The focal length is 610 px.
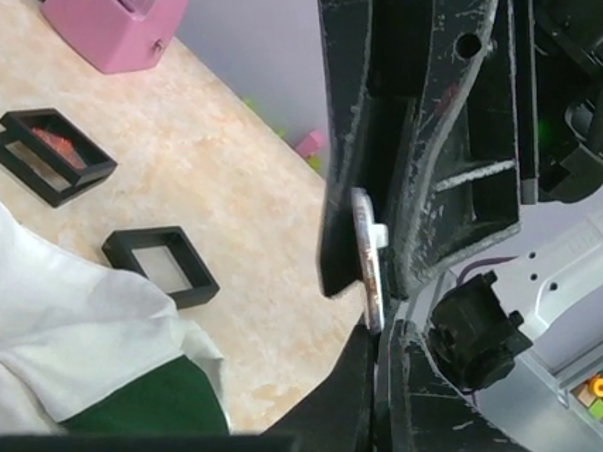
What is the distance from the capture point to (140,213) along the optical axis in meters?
0.556

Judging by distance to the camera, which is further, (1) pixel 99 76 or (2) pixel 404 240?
(1) pixel 99 76

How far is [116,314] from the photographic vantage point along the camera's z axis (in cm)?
45.8

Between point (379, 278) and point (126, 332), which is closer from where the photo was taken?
point (379, 278)

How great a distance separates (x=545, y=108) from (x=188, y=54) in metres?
0.610

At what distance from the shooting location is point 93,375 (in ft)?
0.865

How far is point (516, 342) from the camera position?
1.702ft

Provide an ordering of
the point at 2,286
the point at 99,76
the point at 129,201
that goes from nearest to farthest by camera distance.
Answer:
the point at 2,286
the point at 129,201
the point at 99,76

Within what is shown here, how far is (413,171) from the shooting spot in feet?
0.538

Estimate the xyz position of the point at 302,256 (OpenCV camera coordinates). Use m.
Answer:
(0.004, 0.034, 0.673)

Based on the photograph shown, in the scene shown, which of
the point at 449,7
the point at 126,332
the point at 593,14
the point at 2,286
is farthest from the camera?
the point at 2,286

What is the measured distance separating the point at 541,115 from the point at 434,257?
6.72 inches

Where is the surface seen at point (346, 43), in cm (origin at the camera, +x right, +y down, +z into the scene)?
(1.5, -5.8, 19.8)

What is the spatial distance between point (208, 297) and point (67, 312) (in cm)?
11.7

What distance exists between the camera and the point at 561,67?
11.71 inches

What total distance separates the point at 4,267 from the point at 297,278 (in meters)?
0.287

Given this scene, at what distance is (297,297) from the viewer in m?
0.619

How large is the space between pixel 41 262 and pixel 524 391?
620mm

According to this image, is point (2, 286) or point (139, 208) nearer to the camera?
point (2, 286)

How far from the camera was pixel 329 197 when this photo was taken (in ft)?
0.563

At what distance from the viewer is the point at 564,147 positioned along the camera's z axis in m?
0.299

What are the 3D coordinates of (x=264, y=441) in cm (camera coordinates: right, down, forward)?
(-0.2, 1.2, 3.5)

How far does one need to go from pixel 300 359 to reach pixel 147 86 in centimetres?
35.3
